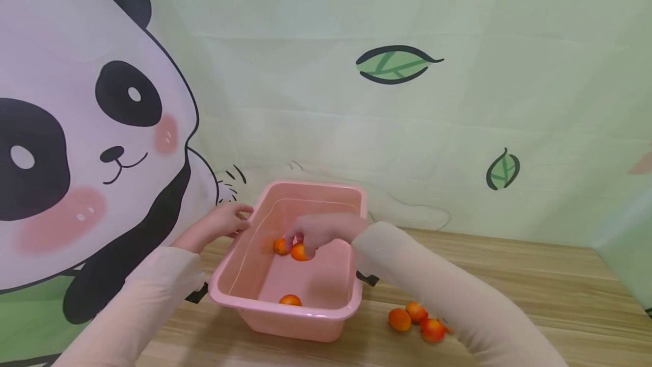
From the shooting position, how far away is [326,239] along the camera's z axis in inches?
14.56

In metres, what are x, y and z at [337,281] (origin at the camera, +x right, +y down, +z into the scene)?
(0.017, 0.245, 0.590)

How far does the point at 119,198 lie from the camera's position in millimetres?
426

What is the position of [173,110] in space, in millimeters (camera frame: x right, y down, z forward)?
(-315, -164, 530)

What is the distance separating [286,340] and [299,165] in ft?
1.30

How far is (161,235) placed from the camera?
51.1 centimetres

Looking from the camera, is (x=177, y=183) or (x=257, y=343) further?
(x=177, y=183)

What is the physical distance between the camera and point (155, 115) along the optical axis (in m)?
0.48

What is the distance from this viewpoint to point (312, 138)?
0.57m

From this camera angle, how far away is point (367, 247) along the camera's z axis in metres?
0.31

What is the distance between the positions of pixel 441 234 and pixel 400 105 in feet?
1.32

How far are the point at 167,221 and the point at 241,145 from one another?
0.24m

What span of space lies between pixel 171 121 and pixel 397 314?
605mm

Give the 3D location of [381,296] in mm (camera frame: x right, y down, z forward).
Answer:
(108, 265, 558)

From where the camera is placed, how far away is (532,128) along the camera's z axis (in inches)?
18.65

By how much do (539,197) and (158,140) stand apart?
79.7cm

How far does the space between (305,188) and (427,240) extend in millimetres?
352

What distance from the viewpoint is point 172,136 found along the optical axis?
53.8cm

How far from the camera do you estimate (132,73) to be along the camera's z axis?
16.87 inches
